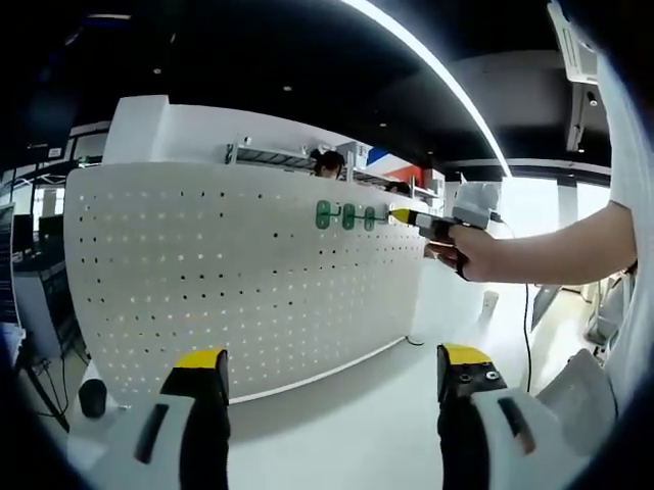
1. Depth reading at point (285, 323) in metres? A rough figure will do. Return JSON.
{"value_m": 0.32}
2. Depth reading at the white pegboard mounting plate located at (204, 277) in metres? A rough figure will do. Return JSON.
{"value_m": 0.24}
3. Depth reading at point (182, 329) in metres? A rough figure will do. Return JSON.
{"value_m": 0.22}
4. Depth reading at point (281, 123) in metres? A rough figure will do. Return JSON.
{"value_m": 2.65}
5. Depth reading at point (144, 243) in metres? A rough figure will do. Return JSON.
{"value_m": 0.19}
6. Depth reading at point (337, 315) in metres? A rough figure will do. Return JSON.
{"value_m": 0.38}
